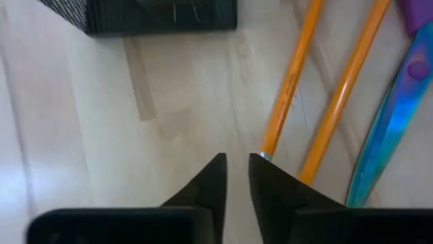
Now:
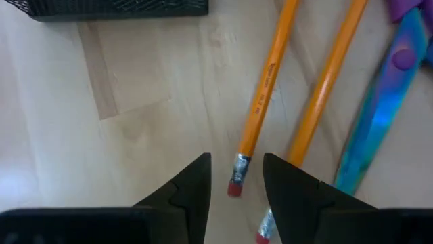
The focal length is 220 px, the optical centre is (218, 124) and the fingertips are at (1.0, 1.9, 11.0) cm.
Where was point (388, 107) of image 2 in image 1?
[403, 114]
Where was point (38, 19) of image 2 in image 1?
[91, 36]
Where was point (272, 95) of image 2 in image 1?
[292, 100]
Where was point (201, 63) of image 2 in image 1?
[229, 73]
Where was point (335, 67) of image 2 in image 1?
[353, 77]
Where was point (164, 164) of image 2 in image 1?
[195, 162]
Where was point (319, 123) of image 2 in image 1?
[338, 126]
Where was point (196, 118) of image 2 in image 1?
[224, 122]
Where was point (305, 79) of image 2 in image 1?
[324, 88]
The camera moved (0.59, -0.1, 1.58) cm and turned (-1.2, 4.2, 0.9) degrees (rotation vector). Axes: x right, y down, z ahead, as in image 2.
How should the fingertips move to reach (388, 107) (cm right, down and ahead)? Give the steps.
Same point in image 1: (403, 114)
Lens distortion: small
With the camera's turn undone = (403, 114) rotated by (1.2, -4.2, -0.9) degrees = (377, 107)
Parallax in x = 377 - 388 = -11 px
Pixels from centre = 377 - 218 = 159 px
Depth = (focal length × move right - pixels from centre × move ahead) / parallax = (220 × 0.59 - 159 × 1.58) / (-11) = (129.8 - 251.22) / (-11) = -121.42 / (-11) = 11.0 cm
Right of the camera = (x - centre x) × depth / focal length = (388 - 218) × 11.0 / 220 = 8.5 cm
Down from the camera = (y - centre y) × depth / focal length = (107 - 124) × 11.0 / 220 = -0.8 cm
From the fingertips = (right, down, depth) - fingertips = (8.5, -0.8, 11.0) - (1.0, 1.9, 11.0) = (7.5, -2.7, 0.0) cm
If I closed now, would that point be between the fingertips? no
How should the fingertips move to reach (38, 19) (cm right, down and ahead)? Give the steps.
Same point in image 1: (91, 36)
Lens distortion: small
With the camera's turn undone = (91, 36) rotated by (1.2, -4.2, -0.9) degrees = (66, 29)
Parallax in x = 66 - 38 = 28 px
Pixels from centre = 66 - 218 = -152 px
Depth = (focal length × move right - pixels from centre × move ahead) / parallax = (220 × 0.59 - (-152) × 1.58) / 28 = (129.8 - (-240.16)) / 28 = 369.96 / 28 = 13.2 cm
Right of the camera = (x - centre x) × depth / focal length = (38 - 218) × 13.2 / 220 = -10.8 cm
Down from the camera = (y - centre y) × depth / focal length = (19 - 124) × 13.2 / 220 = -6.3 cm
From the fingertips = (right, down, depth) - fingertips = (-10.8, -6.3, 13.2) - (1.0, 1.9, 11.0) = (-11.8, -8.2, 2.2) cm
If I closed now, would that point be between the fingertips? no
